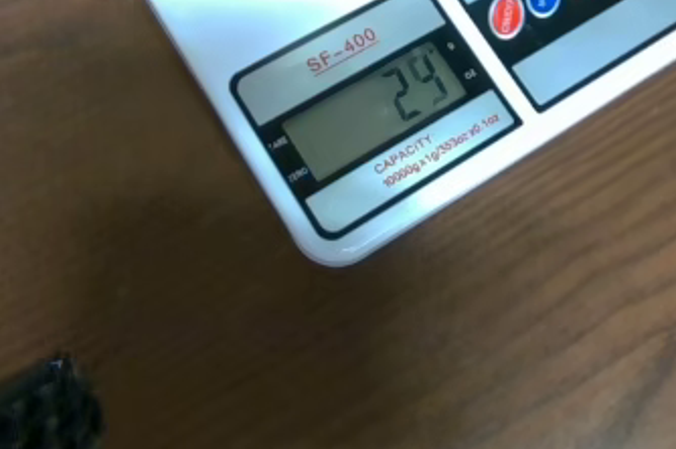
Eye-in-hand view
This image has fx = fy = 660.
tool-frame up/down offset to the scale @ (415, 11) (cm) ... up by 3
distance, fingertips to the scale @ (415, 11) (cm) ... 13
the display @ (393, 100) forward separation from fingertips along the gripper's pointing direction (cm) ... 11
